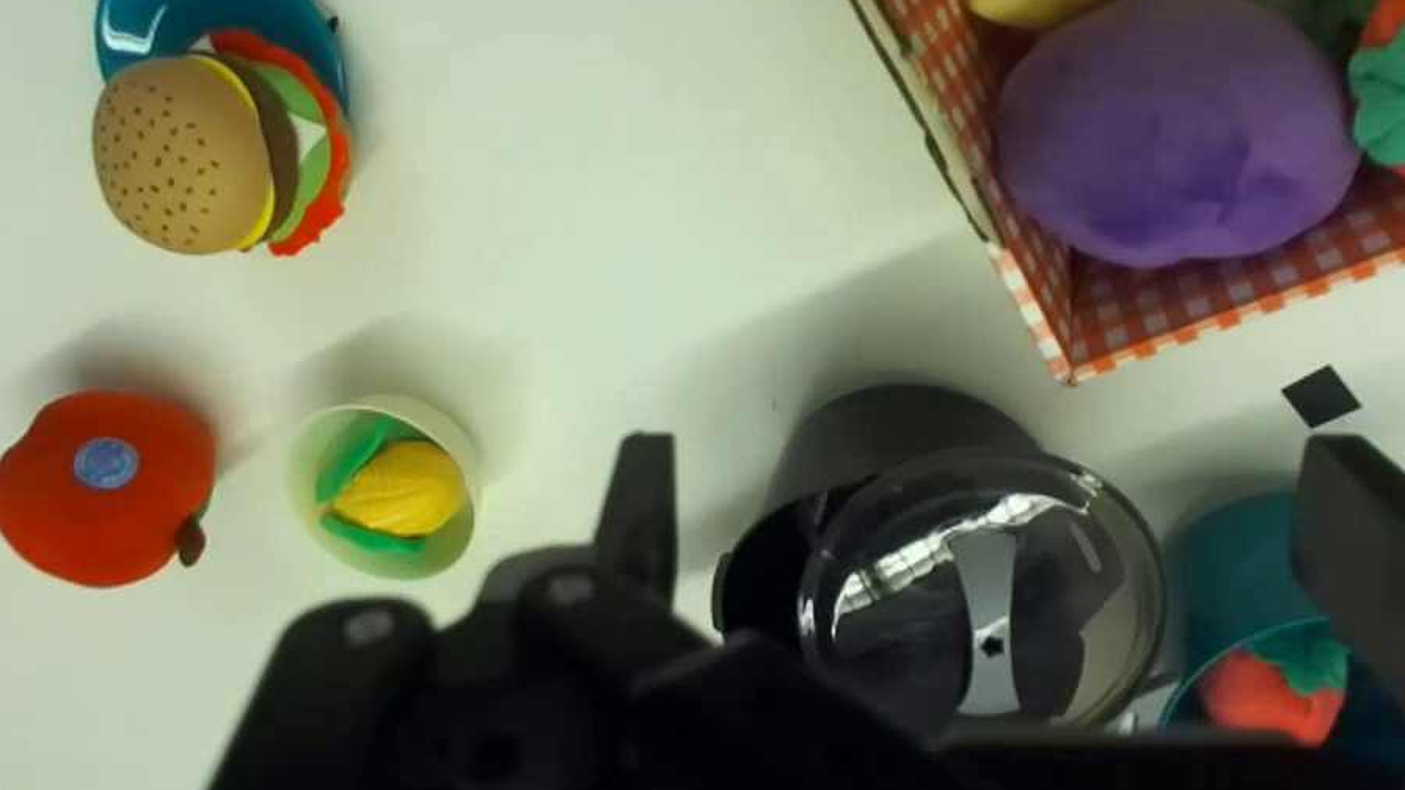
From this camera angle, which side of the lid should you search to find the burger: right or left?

left

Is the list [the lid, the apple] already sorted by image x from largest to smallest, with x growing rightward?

yes

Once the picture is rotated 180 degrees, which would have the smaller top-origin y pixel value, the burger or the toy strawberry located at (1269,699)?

the toy strawberry

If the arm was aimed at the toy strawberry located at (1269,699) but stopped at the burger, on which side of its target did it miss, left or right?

left

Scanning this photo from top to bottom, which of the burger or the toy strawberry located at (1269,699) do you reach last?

the toy strawberry

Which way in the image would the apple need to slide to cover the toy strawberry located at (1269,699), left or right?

right

